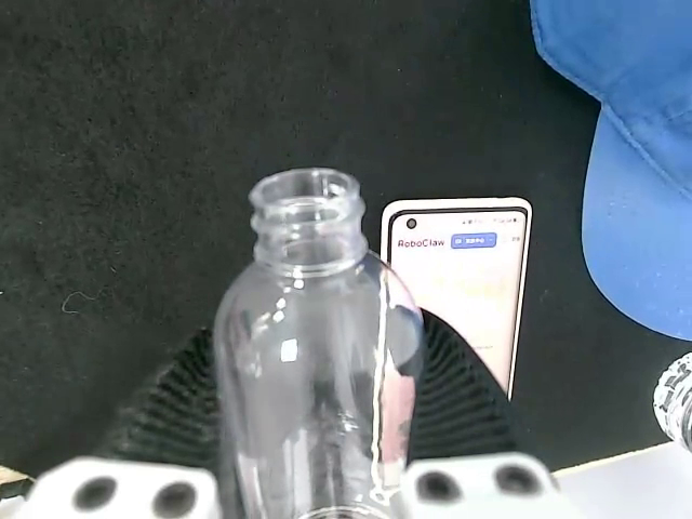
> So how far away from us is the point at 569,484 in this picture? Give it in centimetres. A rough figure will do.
About 28 centimetres from the camera.
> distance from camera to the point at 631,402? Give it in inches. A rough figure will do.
Looks like 11 inches.
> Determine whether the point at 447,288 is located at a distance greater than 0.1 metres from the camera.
Yep.
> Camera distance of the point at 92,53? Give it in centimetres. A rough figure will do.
About 19 centimetres from the camera.
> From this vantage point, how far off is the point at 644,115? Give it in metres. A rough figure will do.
Roughly 0.19 metres.
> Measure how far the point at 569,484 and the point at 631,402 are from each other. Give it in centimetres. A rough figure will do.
They're about 6 centimetres apart.
